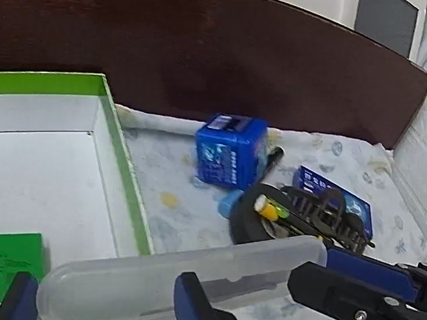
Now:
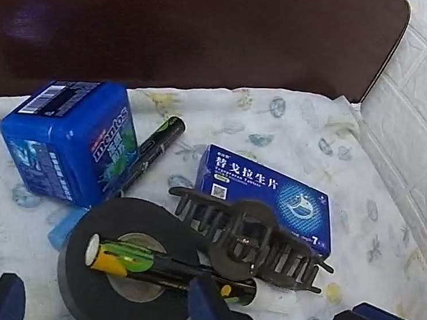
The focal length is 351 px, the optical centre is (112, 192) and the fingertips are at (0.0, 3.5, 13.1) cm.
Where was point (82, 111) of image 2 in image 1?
[250, 131]
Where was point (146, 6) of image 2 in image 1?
[270, 75]
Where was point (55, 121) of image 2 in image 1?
[237, 134]
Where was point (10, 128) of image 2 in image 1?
[204, 136]
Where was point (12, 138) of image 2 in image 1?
[204, 141]
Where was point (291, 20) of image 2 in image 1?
[351, 90]
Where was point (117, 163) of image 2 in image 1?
[260, 165]
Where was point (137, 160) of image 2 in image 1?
[266, 167]
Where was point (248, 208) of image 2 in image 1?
[329, 197]
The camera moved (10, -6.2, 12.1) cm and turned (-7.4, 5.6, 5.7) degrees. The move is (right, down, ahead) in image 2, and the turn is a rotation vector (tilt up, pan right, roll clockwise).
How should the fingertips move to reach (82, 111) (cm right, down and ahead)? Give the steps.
In image 1: (250, 131)
Lens distortion: too large to triangulate
Depth ≈ 16.9 cm
Right of the camera = (x - centre x) × depth / focal length = (82 - 112) × 16.9 / 351 = -1.4 cm
Down from the camera = (y - centre y) × depth / focal length = (111 - 192) × 16.9 / 351 = -3.9 cm
Offset = (right, down, depth) - fingertips = (-1.4, -3.9, 16.9) - (0.0, 3.5, 13.1) = (-1.4, -7.4, 3.8) cm
Would closing now pinch that exact spot? no
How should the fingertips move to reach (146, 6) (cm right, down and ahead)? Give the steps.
In image 1: (270, 75)
Lens distortion: too large to triangulate
Depth ≈ 20.1 cm
Right of the camera ≈ 2.1 cm
Down from the camera ≈ -11.9 cm
Offset = (right, down, depth) - fingertips = (2.1, -11.9, 20.1) - (0.0, 3.5, 13.1) = (2.1, -15.4, 7.0) cm
Would closing now pinch that exact spot? no
